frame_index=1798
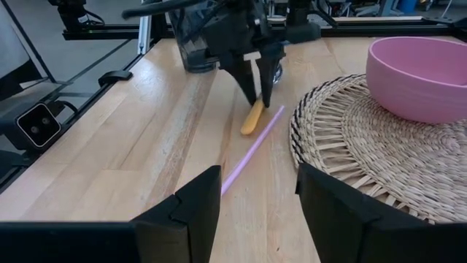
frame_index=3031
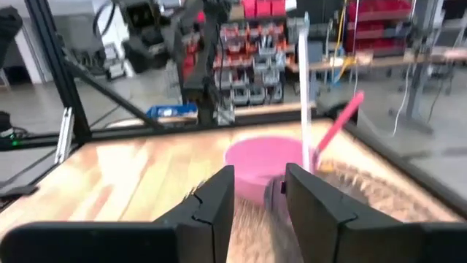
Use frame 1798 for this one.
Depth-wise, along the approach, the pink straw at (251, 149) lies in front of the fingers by 164 millimeters.
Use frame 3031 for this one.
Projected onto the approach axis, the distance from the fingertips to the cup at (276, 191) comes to 97 millimeters.
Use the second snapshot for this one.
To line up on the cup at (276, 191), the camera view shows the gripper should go down.
